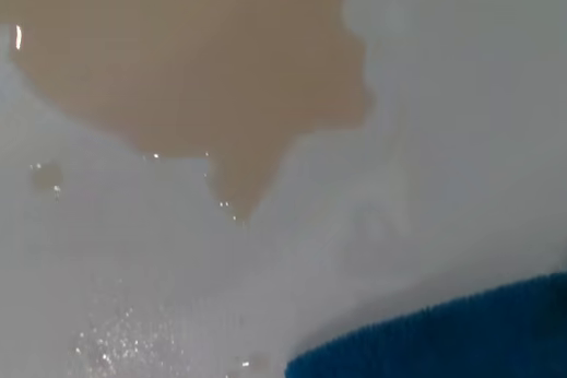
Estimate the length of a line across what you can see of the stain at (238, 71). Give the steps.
Real span ~ 11.9 cm
Opposite edges: (22, 71), (364, 71)
Apparent span = 364 - 22 = 342 px
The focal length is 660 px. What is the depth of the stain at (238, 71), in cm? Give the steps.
Distance from the camera = focal length * real span / apparent span = 660 * 11.9 / 342 = 23.0 cm
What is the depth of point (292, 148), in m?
0.227
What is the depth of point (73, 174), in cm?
22.8
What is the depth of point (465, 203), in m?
0.225
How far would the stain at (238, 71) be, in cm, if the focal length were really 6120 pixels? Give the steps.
Distance from the camera = focal length * real span / apparent span = 6120 * 11.9 / 342 = 212.9 cm
